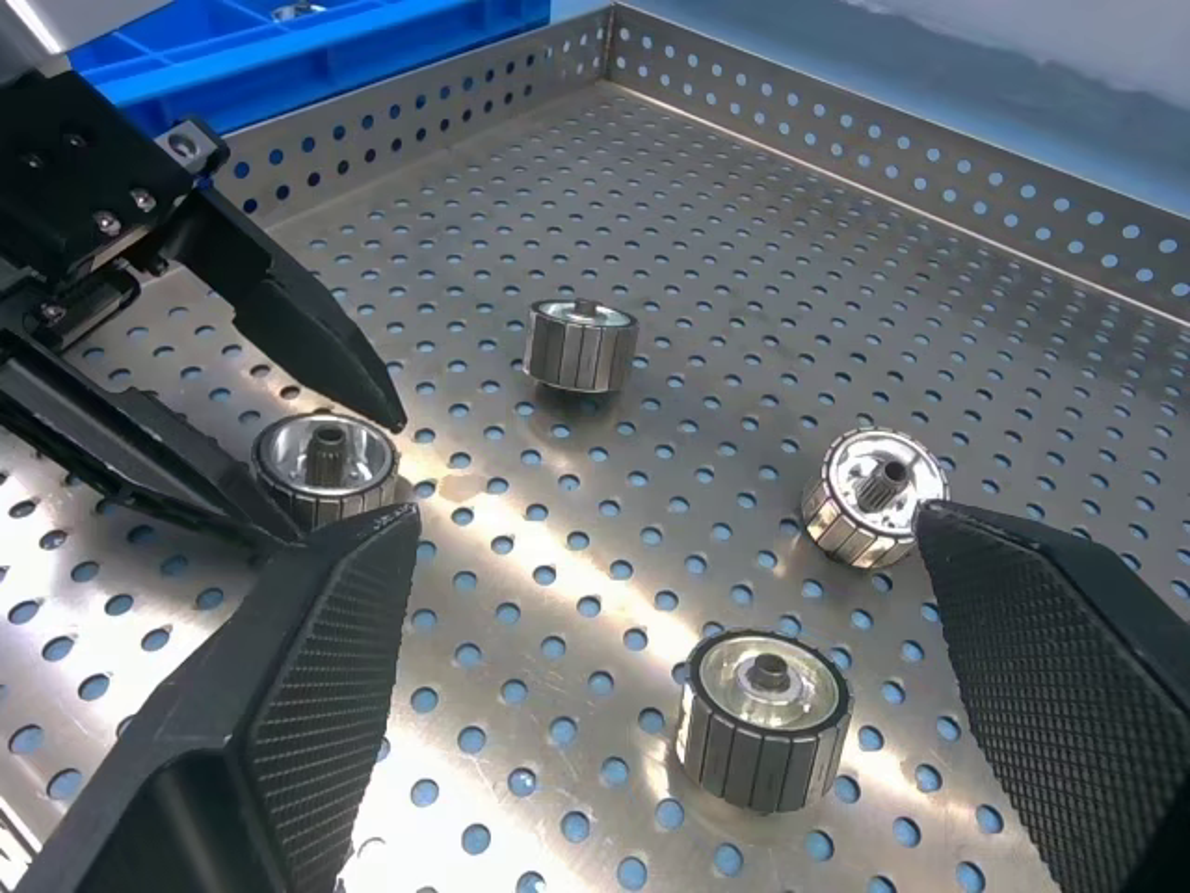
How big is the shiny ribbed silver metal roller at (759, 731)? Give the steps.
Real size ≈ 4.1 cm
Edges: (742, 806), (781, 637)
Size in the image = √((781 - 742)² + (806 - 637)²) = 173 px
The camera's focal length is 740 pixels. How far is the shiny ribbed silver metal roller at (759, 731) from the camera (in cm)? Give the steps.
Distance = focal length · real size / size in the image = 740 · 4.1 / 173 = 17.5 cm
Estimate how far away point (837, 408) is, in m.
0.28
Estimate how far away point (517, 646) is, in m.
0.20
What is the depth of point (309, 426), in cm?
21.3
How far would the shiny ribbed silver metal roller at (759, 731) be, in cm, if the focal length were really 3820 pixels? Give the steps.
Distance = focal length · real size / size in the image = 3820 · 4.1 / 173 = 90.5 cm
